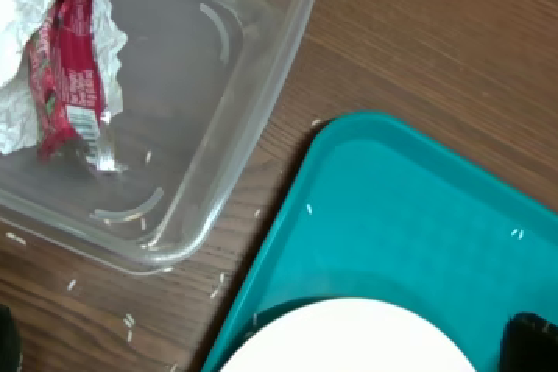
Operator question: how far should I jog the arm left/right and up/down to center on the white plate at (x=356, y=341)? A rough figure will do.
5 cm to the right / 15 cm down.
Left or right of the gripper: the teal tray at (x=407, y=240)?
Right.
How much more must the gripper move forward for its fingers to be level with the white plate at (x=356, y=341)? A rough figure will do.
14 cm.
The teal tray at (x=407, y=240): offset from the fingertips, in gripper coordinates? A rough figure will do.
9 cm to the right / 12 cm down / 20 cm forward.
